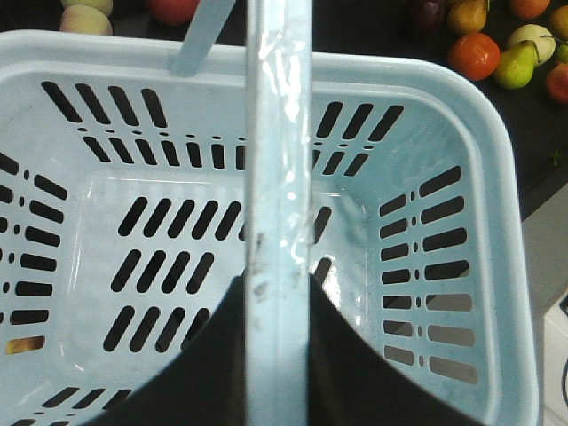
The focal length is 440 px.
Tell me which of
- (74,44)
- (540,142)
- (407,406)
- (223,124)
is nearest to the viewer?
(407,406)

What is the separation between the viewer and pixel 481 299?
8.05 inches

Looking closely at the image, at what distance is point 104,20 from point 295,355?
26.40 inches

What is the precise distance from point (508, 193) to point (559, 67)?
2.222ft

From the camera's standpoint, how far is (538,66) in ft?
2.591

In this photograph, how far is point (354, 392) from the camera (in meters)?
0.067

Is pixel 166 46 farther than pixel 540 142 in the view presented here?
No

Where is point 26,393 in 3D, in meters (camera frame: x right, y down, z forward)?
(-0.145, 0.116, 0.258)

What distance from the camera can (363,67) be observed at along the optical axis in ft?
0.703

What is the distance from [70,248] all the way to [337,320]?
277mm

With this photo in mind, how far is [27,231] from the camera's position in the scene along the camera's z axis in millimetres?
276

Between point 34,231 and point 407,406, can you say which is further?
point 34,231

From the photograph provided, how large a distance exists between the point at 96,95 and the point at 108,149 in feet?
0.255

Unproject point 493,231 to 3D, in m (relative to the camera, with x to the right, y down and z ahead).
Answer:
(0.102, 0.017, 0.205)

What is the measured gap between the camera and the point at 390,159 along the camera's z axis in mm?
280

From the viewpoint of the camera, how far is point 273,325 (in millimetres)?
87

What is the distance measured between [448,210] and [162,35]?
63.1 cm

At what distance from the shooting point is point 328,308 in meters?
0.093

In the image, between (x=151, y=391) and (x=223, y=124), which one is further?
(x=223, y=124)

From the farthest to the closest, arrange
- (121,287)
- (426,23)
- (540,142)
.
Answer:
(426,23) → (540,142) → (121,287)

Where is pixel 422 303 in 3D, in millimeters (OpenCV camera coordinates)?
(86, 63, 256)

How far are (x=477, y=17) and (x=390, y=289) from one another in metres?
0.756

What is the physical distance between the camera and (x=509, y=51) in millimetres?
789
